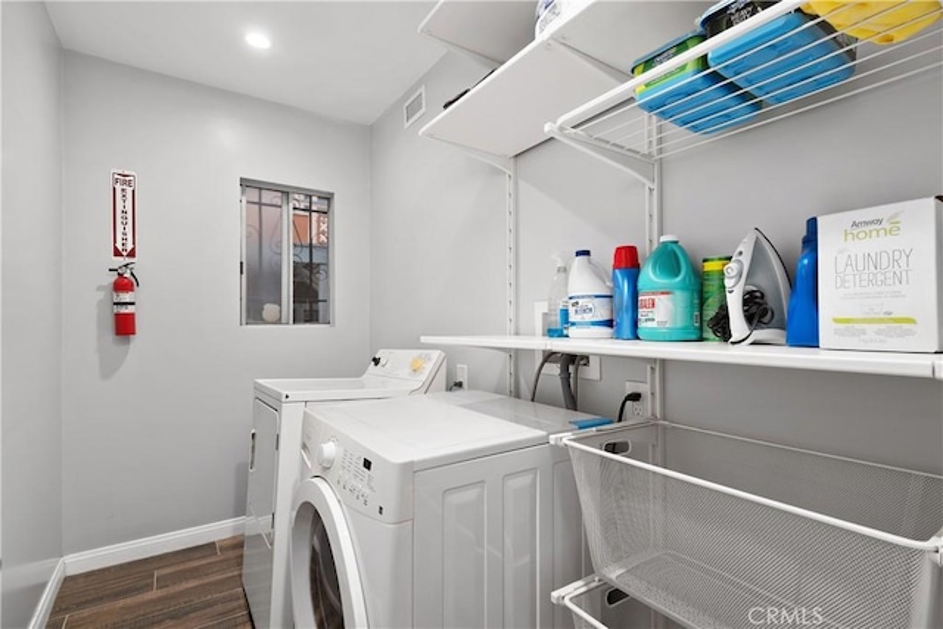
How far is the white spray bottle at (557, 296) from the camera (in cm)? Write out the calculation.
Edges: (559, 255), (554, 337)
True span ≈ 28.2 cm
Span in pixels = √((559 − 554)² + (337 − 255)²) = 82 px
Focal length ≈ 460 px
Distance = focal length × true span / span in pixels = 460 × 28.2 / 82 = 158.2 cm
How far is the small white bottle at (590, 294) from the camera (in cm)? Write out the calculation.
Edges: (587, 249), (588, 338)
True span ≈ 25.4 cm
Span in pixels = √((588 − 587)² + (338 − 249)²) = 89 px
Distance = focal length × true span / span in pixels = 460 × 25.4 / 89 = 131.3 cm
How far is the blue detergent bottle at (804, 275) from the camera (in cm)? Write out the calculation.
Edges: (808, 218), (808, 347)
True span ≈ 25.0 cm
Span in pixels = 347 − 218 = 129 px
Distance = focal length × true span / span in pixels = 460 × 25.0 / 129 = 89.1 cm
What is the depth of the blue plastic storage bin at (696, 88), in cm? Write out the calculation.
Edges: (656, 49), (724, 129)
True span ≈ 22.7 cm
Span in pixels = √((724 − 656)² + (129 − 49)²) = 105 px
Distance = focal length × true span / span in pixels = 460 × 22.7 / 105 = 99.4 cm
